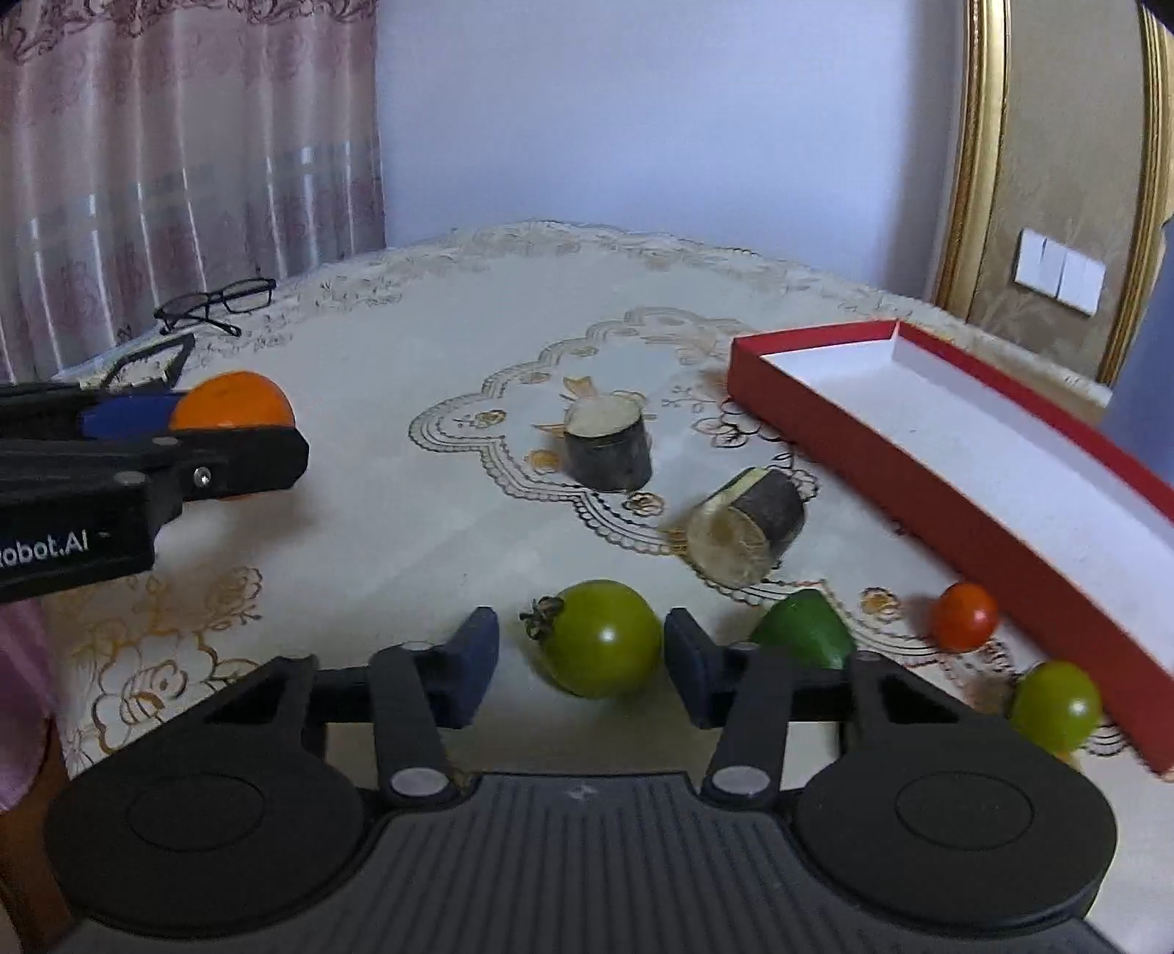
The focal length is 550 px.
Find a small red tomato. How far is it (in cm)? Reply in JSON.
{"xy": [963, 621], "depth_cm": 15.2}
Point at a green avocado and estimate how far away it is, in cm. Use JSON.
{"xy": [800, 624], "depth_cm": 14.3}
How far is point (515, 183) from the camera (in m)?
1.02
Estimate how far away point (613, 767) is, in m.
0.13
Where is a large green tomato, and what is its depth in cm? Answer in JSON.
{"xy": [596, 634], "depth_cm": 13.9}
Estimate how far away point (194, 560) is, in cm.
18.6
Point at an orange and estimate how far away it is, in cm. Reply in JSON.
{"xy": [238, 398], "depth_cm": 14.1}
